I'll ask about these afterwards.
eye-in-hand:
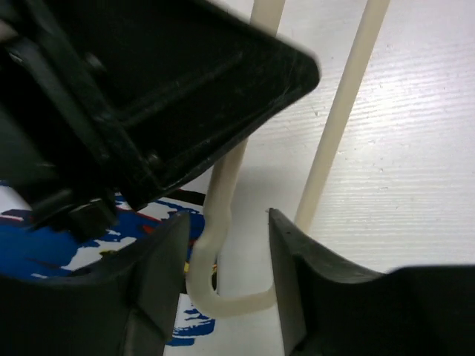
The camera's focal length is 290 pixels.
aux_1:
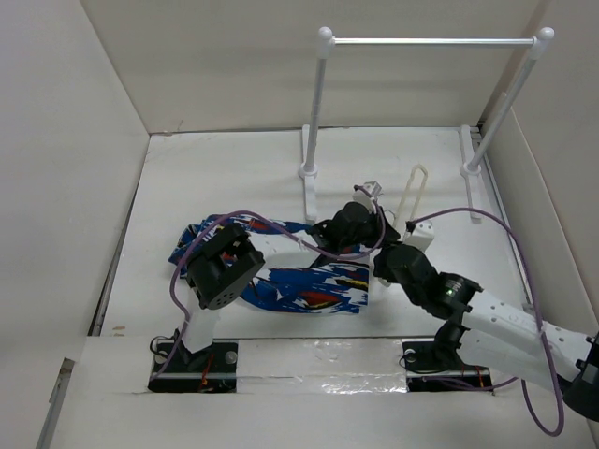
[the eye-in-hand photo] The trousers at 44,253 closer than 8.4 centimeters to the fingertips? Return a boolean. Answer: false
